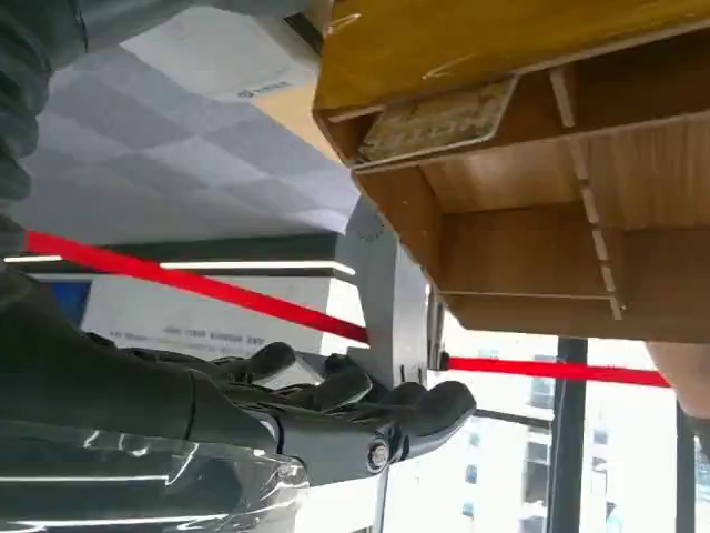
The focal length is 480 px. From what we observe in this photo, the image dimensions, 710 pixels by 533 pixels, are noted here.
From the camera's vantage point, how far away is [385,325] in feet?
4.34

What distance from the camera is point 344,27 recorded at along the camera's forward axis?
216 millimetres

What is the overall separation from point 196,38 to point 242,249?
10.896 feet

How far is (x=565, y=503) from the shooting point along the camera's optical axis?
116.64 inches

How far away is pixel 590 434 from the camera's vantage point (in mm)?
3044

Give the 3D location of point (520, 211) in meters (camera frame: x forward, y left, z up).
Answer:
(0.287, -0.098, 0.033)

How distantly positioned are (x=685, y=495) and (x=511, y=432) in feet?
3.29

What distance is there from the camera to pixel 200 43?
0.23 metres

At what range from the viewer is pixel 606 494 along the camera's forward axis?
9.591 feet

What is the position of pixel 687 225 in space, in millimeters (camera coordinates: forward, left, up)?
(254, -175, 21)

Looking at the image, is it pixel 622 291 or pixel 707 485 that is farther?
pixel 707 485

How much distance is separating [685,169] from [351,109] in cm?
16.1

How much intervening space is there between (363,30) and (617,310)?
18.8 cm

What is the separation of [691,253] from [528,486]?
11.105ft

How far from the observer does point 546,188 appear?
26.8cm

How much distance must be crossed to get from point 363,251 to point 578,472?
2.48 meters

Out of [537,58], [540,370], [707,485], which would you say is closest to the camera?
[537,58]

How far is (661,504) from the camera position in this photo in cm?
278.7

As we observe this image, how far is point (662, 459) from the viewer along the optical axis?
284.4 cm

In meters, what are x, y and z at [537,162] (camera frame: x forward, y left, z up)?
(0.255, -0.097, 0.055)

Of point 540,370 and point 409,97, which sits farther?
point 540,370

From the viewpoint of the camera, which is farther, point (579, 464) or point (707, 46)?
point (579, 464)

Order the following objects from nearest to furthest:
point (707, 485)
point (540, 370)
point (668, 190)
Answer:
point (668, 190)
point (540, 370)
point (707, 485)
